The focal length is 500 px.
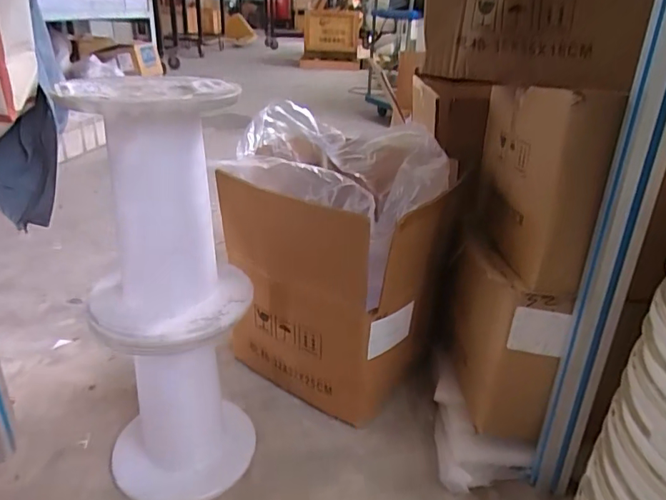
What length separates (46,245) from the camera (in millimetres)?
1435

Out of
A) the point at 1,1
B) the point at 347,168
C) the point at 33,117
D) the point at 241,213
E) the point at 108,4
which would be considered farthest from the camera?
the point at 108,4

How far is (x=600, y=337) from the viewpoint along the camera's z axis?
0.683 metres

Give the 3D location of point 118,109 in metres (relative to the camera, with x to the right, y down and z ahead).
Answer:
(-0.218, -0.142, 0.503)

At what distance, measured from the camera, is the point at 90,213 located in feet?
5.823

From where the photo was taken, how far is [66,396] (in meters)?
0.949

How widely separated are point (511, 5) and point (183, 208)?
527 mm

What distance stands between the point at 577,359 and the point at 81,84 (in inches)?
30.00

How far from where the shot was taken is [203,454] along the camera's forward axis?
76.6 centimetres

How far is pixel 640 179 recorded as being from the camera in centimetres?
57.8

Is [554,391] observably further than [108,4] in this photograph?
No

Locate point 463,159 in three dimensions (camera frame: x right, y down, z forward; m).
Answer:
(0.272, -0.188, 1.035)

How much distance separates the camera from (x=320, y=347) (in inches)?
33.23

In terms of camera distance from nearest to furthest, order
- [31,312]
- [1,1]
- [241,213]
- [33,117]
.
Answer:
1. [1,1]
2. [33,117]
3. [241,213]
4. [31,312]

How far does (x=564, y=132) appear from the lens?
2.092 feet

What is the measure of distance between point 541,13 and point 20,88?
67.4 cm

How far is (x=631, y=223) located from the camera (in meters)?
0.606

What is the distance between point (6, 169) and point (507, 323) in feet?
2.531

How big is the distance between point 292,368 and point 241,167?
370 millimetres

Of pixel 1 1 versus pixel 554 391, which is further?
pixel 554 391

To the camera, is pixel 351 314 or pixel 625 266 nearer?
pixel 625 266

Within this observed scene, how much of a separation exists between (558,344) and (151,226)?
1.939 feet

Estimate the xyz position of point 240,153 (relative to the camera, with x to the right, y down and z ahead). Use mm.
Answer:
(-163, -171, 876)
